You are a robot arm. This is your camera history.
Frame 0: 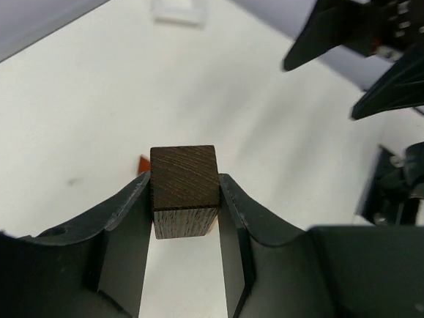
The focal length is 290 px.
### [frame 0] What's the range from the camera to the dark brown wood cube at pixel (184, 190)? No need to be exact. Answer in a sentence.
It's 123 millimetres away.

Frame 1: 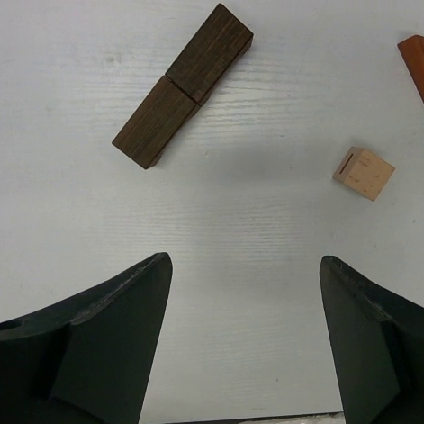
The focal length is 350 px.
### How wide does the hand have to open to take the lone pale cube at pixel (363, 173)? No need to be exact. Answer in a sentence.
I'd say 37 millimetres.

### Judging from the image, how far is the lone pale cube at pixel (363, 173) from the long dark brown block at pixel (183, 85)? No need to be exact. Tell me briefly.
142 millimetres or so.

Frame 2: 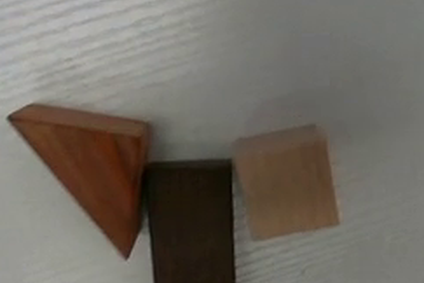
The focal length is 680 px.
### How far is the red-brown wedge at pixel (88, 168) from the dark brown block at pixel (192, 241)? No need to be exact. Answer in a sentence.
It's about 45 millimetres.

